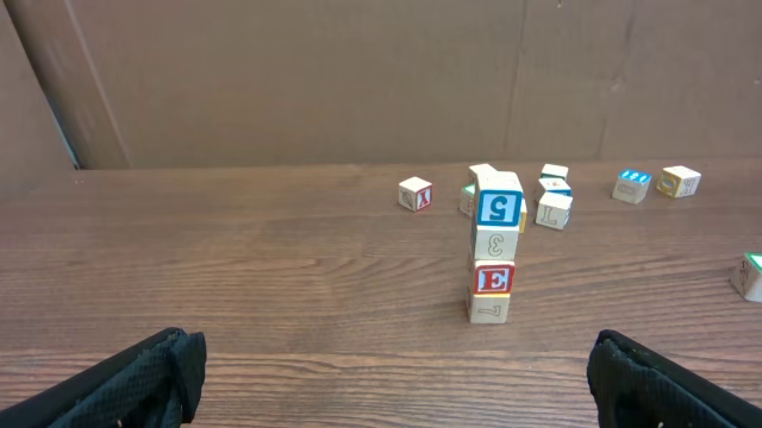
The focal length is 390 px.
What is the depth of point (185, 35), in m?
0.557
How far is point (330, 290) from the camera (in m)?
0.363
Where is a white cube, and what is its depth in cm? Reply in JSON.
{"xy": [554, 171], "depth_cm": 49.8}
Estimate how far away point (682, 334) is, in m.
0.303
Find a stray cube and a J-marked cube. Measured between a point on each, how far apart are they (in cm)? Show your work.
Stray cube: pixel (634, 182), depth ≈ 47.0 cm
J-marked cube: pixel (413, 188), depth ≈ 47.2 cm
Gap in the image plane ≈ 27.0 cm
Depth gap = 47.2 − 47.0 = 0.2 cm
Straight-line distance = √(gap in the image plane² + depth gap²) = √(27.0² + 0.2²) = 27.0 cm
